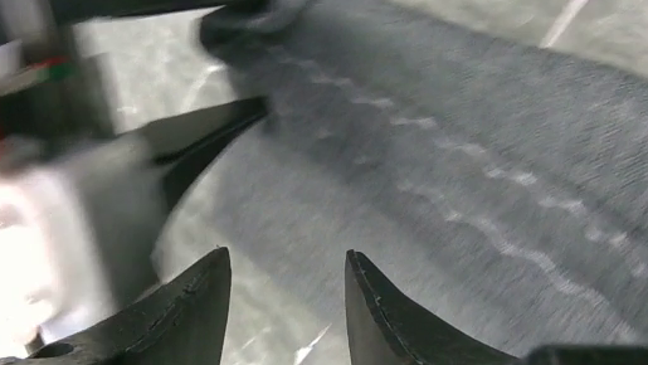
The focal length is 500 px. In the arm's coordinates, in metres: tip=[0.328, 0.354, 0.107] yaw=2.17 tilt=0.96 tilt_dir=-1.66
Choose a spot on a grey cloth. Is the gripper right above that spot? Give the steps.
Grey cloth: at (529, 171)
Where the gripper would land: (449, 199)
Offset right in the image ≈ 0.032 m
Offset up in the image ≈ 0.019 m
Image right, in the arm's axes = (cos(yaw), sin(yaw)) = (cos(2.17), sin(2.17)) = (-0.564, 0.826)
Image up, in the arm's axes = (-sin(yaw), cos(yaw)) = (-0.826, -0.564)
Move = offset right × image right + offset up × image up = 0.032 × (-0.564, 0.826) + 0.019 × (-0.826, -0.564) = (-0.034, 0.016) m
New position = tip + move = (0.328, 0.354) + (-0.034, 0.016) = (0.294, 0.370) m
Length of the move = √((-0.034)² + 0.016²) = 0.038 m
Lined up (within 0.02 m)? 0.038 ≥ 0.02, so no
